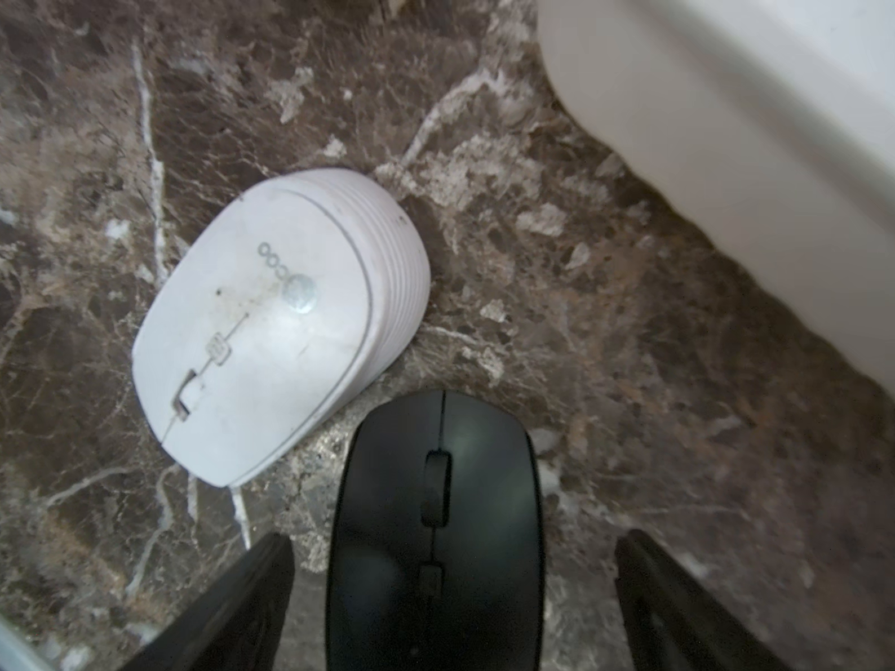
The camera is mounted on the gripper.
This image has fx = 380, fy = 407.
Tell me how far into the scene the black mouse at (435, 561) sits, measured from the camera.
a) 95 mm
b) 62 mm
a
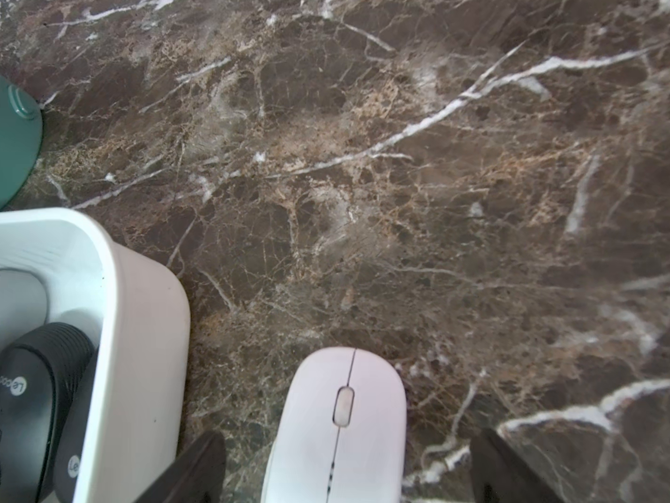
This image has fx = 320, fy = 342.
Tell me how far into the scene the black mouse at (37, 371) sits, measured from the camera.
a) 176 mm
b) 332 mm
a
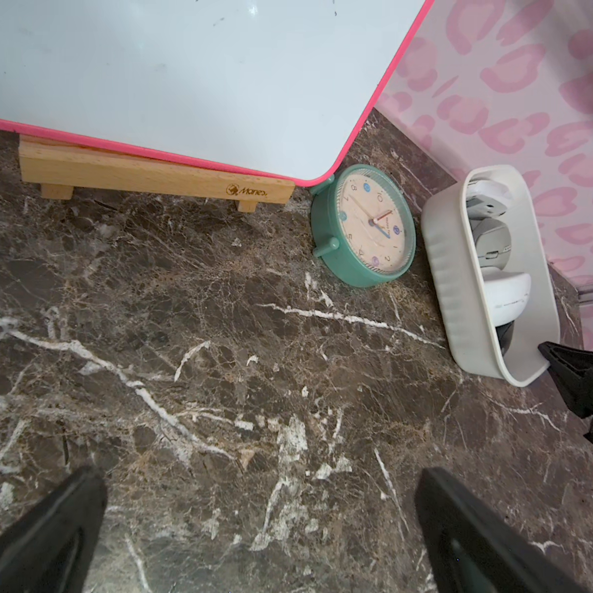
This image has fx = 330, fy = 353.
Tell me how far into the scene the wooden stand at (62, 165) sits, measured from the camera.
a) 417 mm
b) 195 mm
b
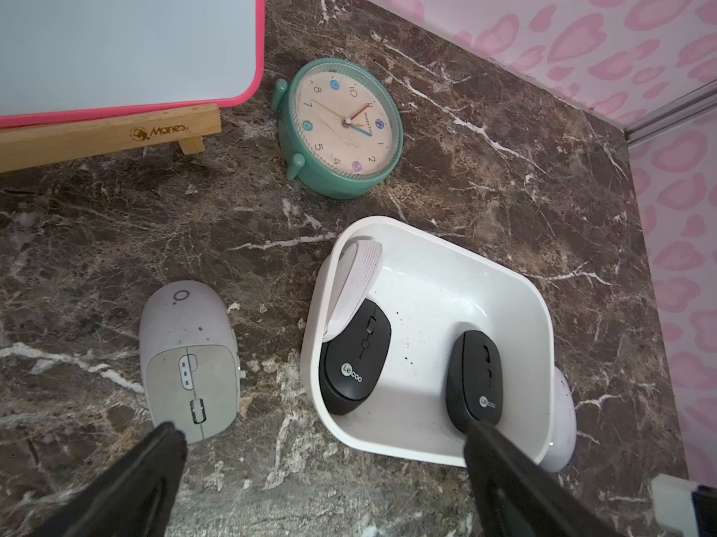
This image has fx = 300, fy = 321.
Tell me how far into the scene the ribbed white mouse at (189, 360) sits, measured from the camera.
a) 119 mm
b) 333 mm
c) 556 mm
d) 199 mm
d
